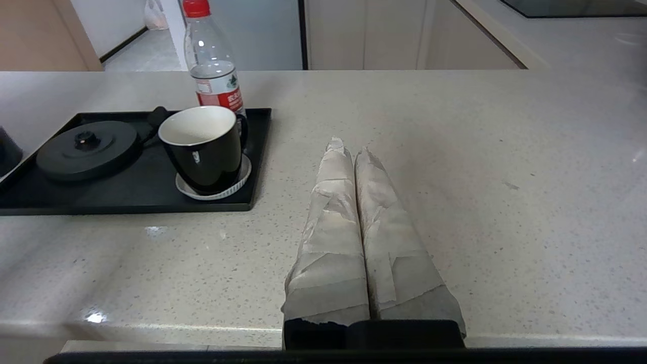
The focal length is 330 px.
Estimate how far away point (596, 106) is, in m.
0.60
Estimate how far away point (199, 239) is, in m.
0.38
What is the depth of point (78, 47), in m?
2.74
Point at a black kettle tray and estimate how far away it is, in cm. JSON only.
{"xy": [138, 191], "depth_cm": 43.9}
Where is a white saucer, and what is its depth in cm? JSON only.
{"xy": [183, 186], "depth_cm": 43.2}
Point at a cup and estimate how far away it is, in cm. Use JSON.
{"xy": [214, 153], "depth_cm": 38.6}
